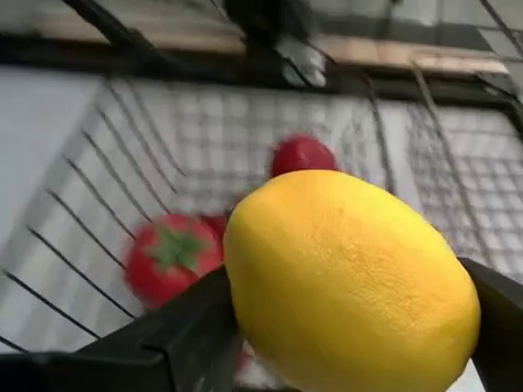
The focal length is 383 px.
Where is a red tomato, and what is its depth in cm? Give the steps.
Pixel: (177, 257)
Opposite edges: (127, 282), (211, 227)
Size in the image = sqrt((211 - 127)^2 + (282 - 227)^2) = 100 px
True size: about 6.9 cm
Depth = focal length * true size / size in the image = 383 * 6.9 / 100 = 26.4 cm
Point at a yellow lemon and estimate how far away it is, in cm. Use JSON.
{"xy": [344, 290], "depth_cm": 7.8}
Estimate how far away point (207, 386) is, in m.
0.08
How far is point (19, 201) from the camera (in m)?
0.38
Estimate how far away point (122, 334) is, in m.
0.07
